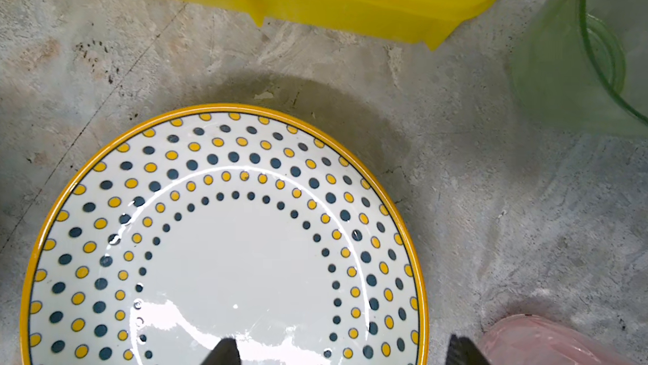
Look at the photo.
<question>With col = 1 - int(2 * x / width), which index would the dotted plate at pixel (226, 227) get, column 0 or column 1?
A) column 1
B) column 0</question>
<answer>A</answer>
<question>If this image were split down the middle into two tiles, which tile would lack the part of the dotted plate at pixel (226, 227), right or left?
A) left
B) right</question>
<answer>B</answer>
